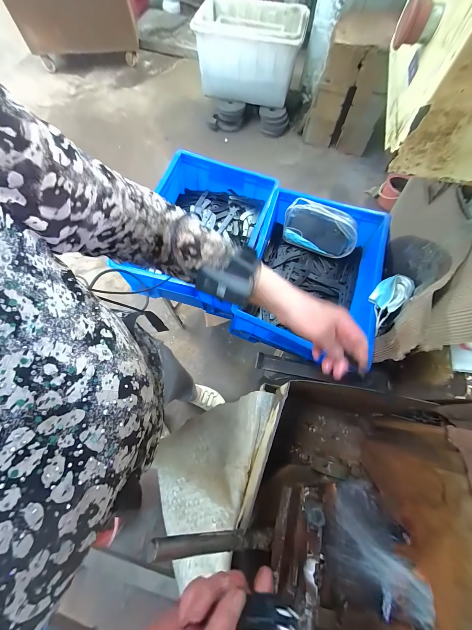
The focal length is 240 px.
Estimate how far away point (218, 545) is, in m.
0.285
